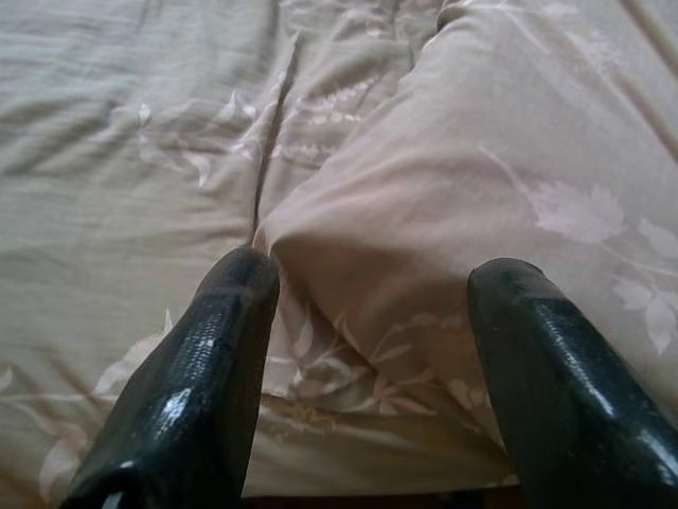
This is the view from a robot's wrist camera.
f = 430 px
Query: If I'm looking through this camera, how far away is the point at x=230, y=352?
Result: 64 millimeters
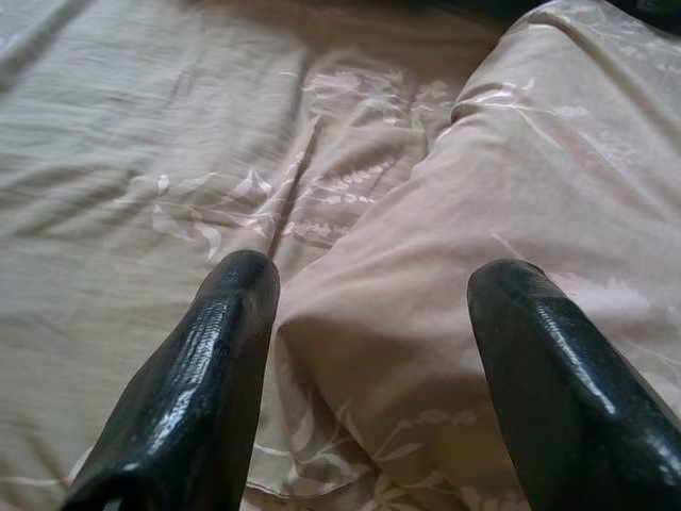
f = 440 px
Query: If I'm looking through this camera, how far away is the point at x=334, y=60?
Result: 536 millimeters
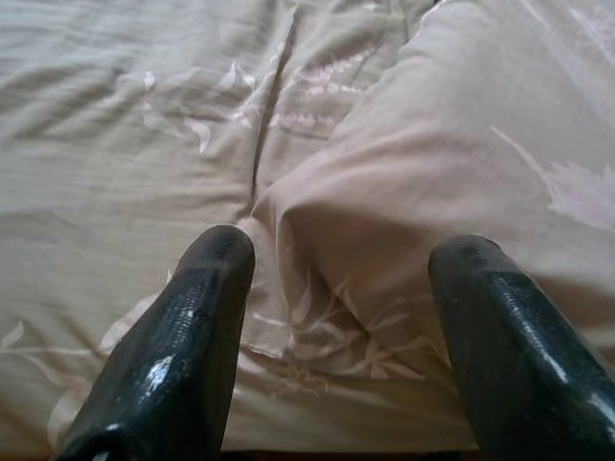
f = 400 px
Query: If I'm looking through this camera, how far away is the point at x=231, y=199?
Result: 348 millimeters
